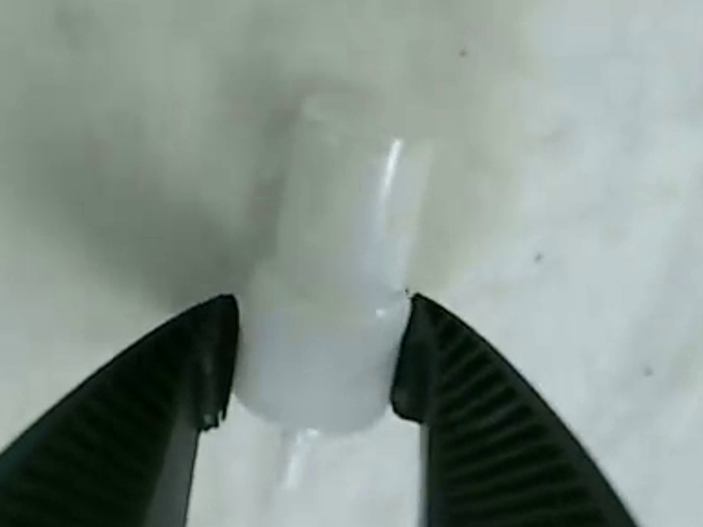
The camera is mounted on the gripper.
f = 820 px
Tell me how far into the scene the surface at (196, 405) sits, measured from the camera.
0.118 metres
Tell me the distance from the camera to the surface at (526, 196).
0.135 metres
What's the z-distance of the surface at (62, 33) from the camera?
0.110 metres
